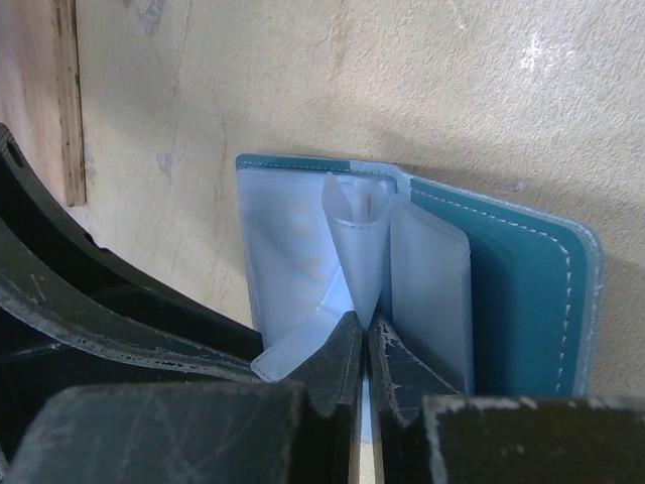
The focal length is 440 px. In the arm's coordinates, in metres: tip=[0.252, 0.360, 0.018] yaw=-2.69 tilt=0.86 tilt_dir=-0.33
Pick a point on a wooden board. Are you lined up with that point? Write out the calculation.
Wooden board: pixel (16, 32)
Going straight down, the gripper lands at: (387, 315)
Error right in the picture ≈ -0.293 m
Error up in the picture ≈ 0.129 m
Picture right, in the arm's axes = (cos(yaw), sin(yaw)) = (cos(-2.69), sin(-2.69)) = (-0.900, -0.436)
Picture up, in the arm's axes = (-sin(yaw), cos(yaw)) = (0.436, -0.900)
Move = error right × picture right + error up × picture up = -0.293 × (-0.900, -0.436) + 0.129 × (0.436, -0.900) = (0.320, 0.012) m
New position = tip + move = (0.252, 0.360) + (0.320, 0.012) = (0.572, 0.372) m
Length of the move = √(0.320² + 0.012²) = 0.320 m
Lined up (within 0.02 m)? 0.320 ≥ 0.02, so no
